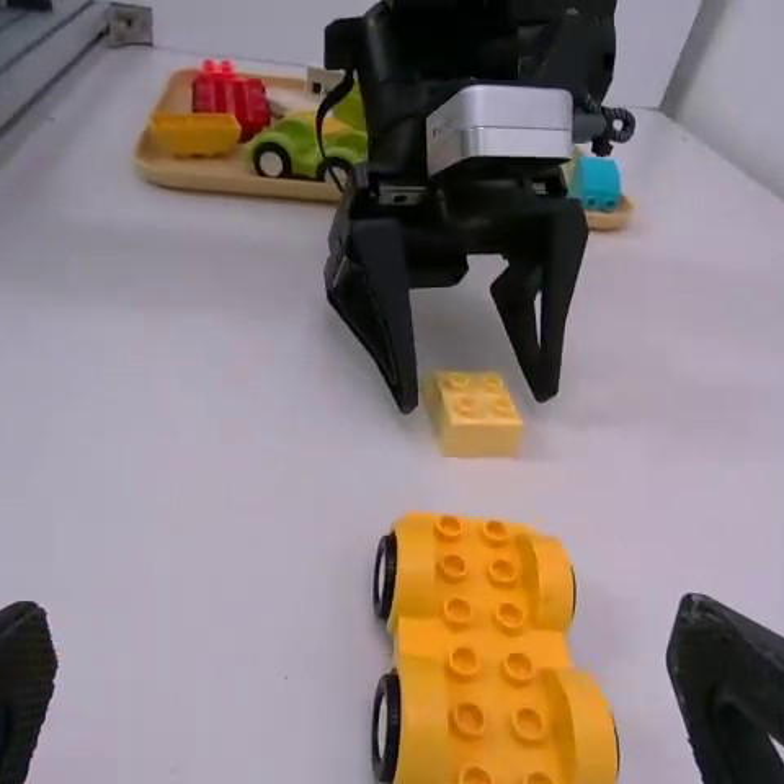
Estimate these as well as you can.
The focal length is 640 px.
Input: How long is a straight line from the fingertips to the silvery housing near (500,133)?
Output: About 180 mm from the silvery housing near (500,133).
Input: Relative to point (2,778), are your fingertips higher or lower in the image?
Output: The fingertips are higher in the image.
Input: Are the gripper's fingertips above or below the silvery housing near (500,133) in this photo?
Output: The gripper's fingertips appear below the silvery housing near (500,133) in the photo.
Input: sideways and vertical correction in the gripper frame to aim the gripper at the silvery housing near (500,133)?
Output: You'd move 48 mm to the right and 60 mm up.
